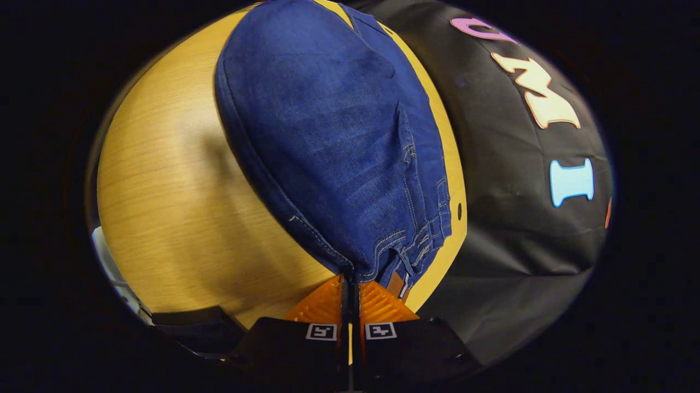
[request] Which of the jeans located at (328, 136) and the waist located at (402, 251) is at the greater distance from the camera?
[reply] the waist
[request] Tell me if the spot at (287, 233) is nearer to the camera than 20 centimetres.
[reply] yep
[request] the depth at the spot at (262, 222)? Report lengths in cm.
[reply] 9.7 centimetres
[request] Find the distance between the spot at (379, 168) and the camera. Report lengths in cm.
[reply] 17.3 centimetres
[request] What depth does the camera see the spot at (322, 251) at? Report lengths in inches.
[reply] 4.8 inches
